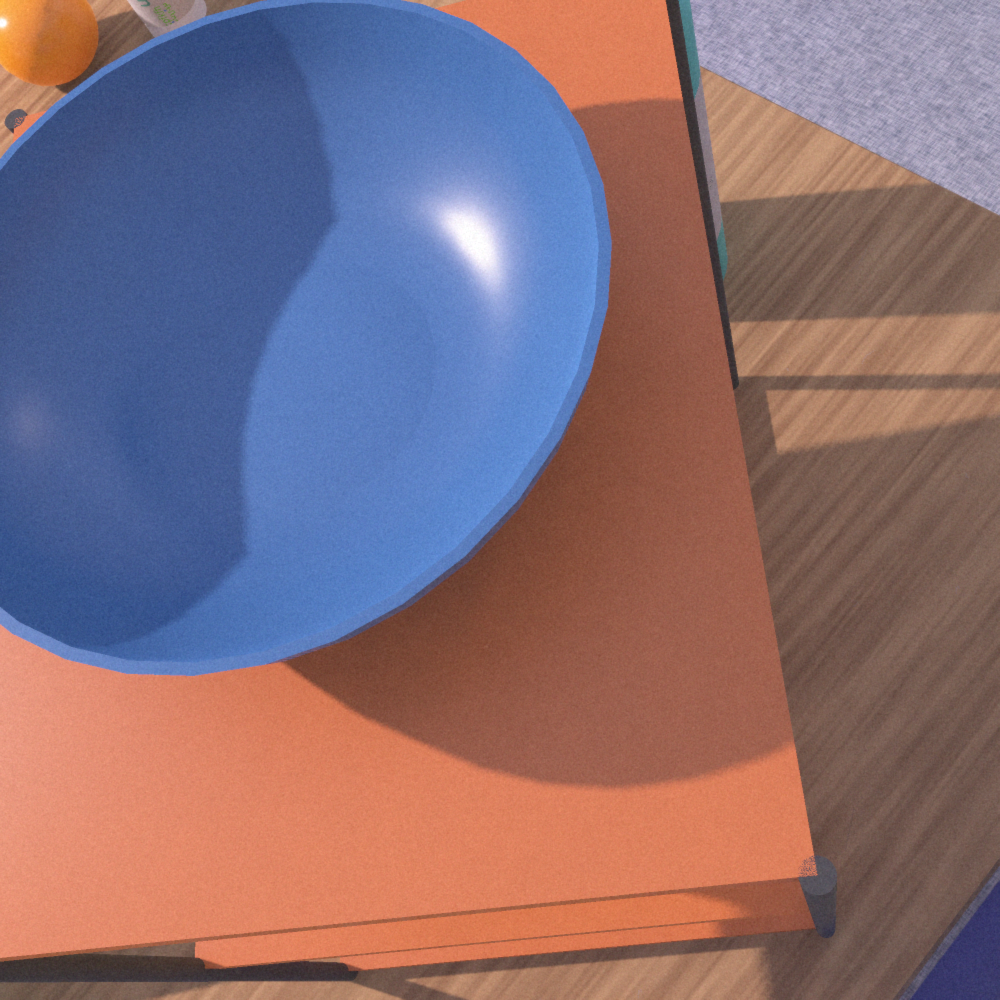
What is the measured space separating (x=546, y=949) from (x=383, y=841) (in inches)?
11.17

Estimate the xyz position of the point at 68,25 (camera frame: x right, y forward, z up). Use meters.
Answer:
(-0.287, 0.793, 0.316)

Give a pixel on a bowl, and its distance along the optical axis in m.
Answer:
(283,330), 0.342 m

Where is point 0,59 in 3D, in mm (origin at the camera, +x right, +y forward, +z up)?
(-337, 804, 297)

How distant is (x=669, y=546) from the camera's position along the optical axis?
0.29 m

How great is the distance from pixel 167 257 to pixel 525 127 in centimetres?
11.8

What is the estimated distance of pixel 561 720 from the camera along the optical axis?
284 mm

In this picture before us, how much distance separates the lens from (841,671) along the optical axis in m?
0.56

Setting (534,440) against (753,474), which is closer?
(534,440)

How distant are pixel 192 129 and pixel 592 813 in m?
0.22

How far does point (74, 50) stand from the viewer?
0.80 m

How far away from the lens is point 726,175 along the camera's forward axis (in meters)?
0.68

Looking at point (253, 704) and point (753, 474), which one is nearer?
point (253, 704)

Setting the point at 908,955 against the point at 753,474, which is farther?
the point at 753,474

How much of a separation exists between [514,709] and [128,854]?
0.10 m

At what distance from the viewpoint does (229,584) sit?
12.11 inches

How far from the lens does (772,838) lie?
263mm

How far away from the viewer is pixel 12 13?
78.2 centimetres
